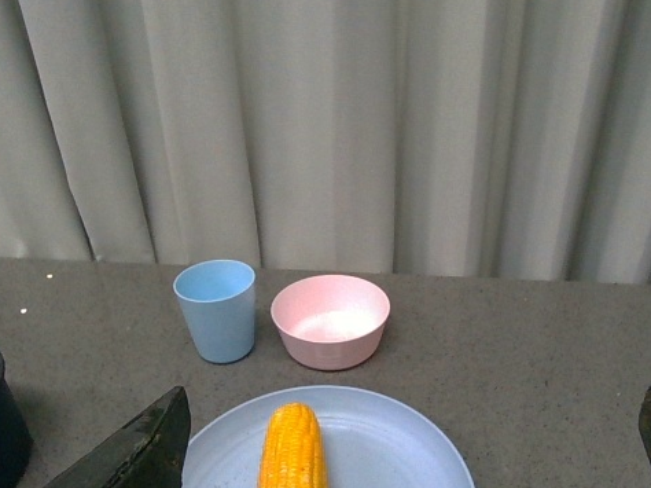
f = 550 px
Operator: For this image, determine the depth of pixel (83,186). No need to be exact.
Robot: 0.68m.
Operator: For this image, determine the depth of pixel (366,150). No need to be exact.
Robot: 0.62m.
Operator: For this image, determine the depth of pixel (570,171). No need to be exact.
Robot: 0.61m.
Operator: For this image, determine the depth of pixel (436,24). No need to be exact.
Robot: 0.57m.
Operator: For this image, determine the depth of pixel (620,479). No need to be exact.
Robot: 0.40m.
